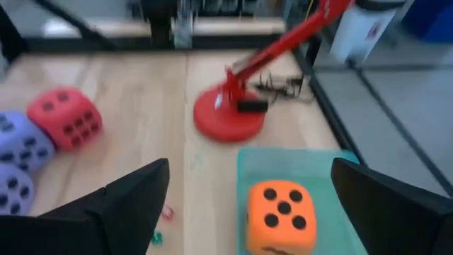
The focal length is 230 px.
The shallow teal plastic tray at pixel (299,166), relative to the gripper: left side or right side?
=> Easy: right.
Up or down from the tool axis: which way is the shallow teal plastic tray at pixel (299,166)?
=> In the gripper's frame, the vertical direction toward the shallow teal plastic tray at pixel (299,166) is down.
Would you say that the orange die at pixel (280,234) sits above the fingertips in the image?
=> No.
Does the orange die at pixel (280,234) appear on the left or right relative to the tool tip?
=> right
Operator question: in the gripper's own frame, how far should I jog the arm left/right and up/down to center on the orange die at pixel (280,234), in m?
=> To center the orange die at pixel (280,234) on the tool axis, the gripper moves 0.049 metres to the right and 0.150 metres down.
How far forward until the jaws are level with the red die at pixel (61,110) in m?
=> The red die at pixel (61,110) is 0.255 metres ahead.
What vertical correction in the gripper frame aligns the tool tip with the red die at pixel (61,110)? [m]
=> The up/down offset of the red die at pixel (61,110) from the tool axis, in the gripper's frame, is 0.046 metres down.
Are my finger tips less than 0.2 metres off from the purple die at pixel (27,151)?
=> No.
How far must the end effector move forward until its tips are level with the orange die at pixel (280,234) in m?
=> Something like 0.107 metres.
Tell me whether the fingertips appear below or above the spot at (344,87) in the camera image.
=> The fingertips appear below the spot at (344,87) in the camera image.
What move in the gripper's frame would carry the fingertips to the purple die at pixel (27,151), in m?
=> The fingertips will meet the purple die at pixel (27,151) after a gripper-frame move of 0.325 metres to the left, 0.102 metres down and 0.221 metres forward.
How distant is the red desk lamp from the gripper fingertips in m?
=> roughly 0.352 metres
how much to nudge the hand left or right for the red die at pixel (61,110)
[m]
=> Close to 0.280 metres to the left.
